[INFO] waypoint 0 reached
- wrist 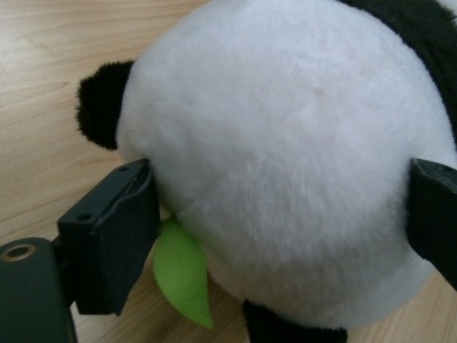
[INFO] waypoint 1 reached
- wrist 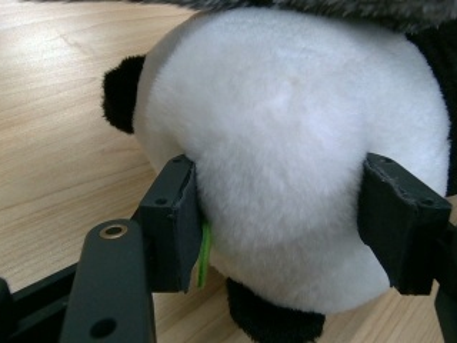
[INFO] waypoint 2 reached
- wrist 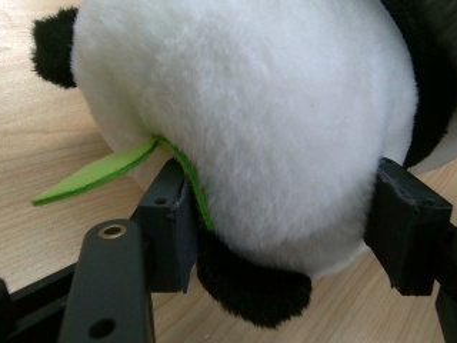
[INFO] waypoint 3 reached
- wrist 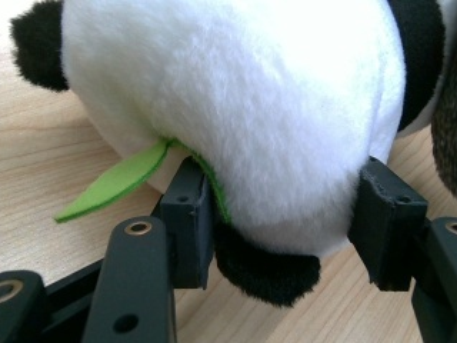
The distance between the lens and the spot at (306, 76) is 7.4 centimeters.
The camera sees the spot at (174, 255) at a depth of 7.4 centimeters.
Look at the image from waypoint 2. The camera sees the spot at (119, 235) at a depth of 6.7 centimeters.
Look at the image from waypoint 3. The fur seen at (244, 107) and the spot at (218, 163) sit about 1.6 centimeters from each other.
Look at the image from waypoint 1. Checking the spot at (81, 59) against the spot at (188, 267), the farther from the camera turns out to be the spot at (81, 59).
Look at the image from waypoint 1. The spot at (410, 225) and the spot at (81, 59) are 22.6 centimeters apart.
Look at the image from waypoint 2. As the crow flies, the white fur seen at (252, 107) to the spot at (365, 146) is 3.3 centimeters.
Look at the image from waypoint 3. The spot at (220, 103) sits 7.7 centimeters from the camera.
